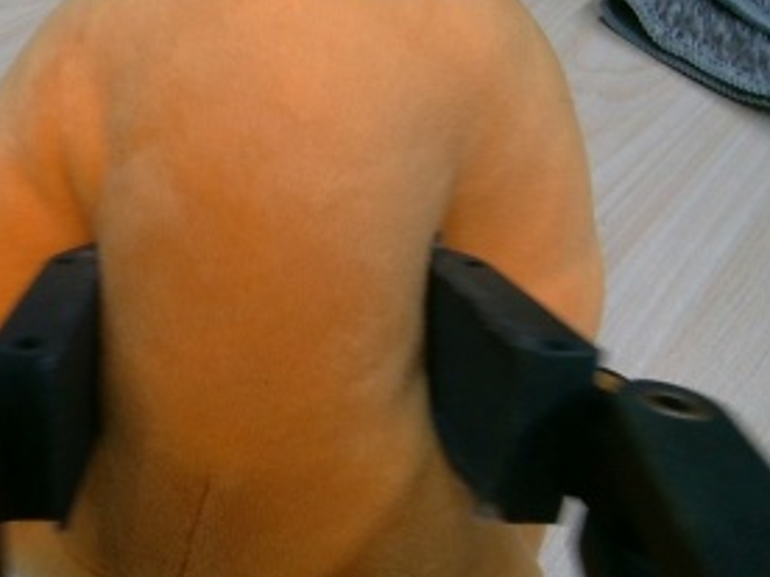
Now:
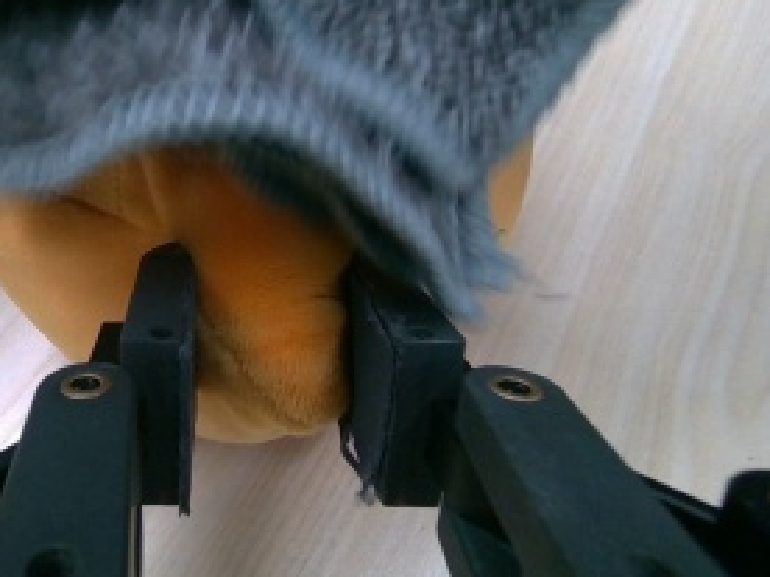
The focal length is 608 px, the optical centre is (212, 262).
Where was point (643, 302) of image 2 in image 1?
out of view
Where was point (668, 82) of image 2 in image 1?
out of view
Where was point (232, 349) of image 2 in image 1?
moved
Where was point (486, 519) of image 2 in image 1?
on the gripper
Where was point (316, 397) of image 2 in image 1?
moved
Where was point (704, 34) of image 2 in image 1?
out of view
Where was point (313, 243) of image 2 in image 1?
moved
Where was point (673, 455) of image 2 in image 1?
out of view
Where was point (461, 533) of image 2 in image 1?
on the gripper
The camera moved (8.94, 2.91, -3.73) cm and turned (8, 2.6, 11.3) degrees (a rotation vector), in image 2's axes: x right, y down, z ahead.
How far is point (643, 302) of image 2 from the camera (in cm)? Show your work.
In image 1: out of view, so can't triangulate
Estimated depth ~ 18.0 cm
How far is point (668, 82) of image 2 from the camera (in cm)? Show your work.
In image 1: out of view, so can't triangulate
Estimated depth ~ 24.1 cm
